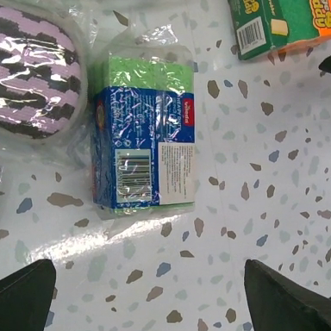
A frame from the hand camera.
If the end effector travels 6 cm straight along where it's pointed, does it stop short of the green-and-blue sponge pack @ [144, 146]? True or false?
true
